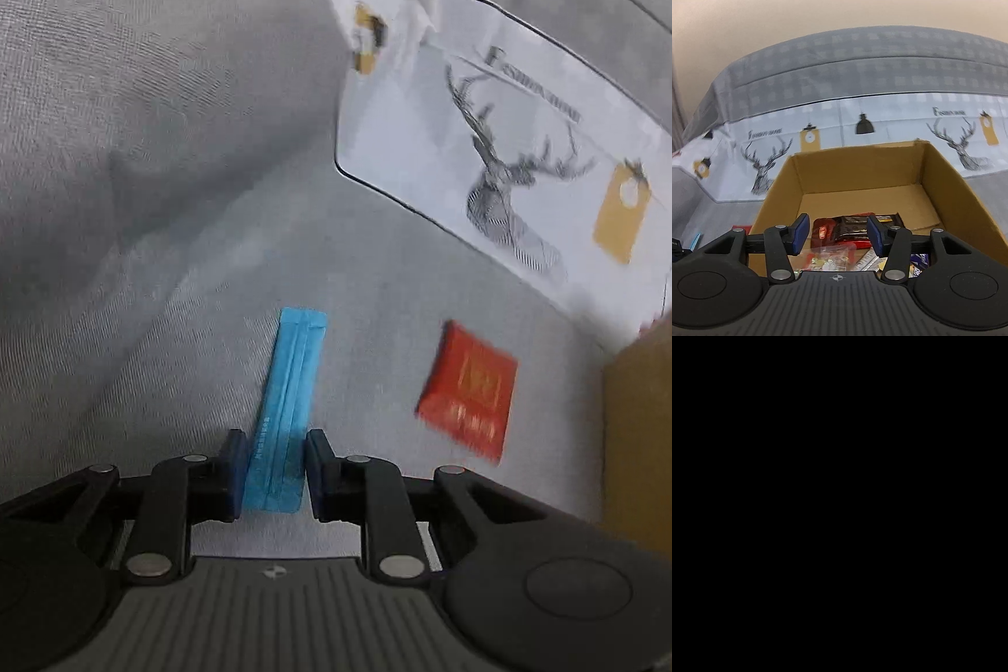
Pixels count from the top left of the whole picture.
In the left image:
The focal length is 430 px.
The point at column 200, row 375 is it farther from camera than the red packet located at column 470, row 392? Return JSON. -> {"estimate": false}
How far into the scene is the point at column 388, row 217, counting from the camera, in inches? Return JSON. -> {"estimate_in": 12.3}
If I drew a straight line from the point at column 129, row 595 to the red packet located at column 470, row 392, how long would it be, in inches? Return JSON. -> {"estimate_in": 8.5}
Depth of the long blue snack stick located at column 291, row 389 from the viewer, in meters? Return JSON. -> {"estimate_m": 0.180}
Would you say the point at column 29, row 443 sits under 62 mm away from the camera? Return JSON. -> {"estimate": false}
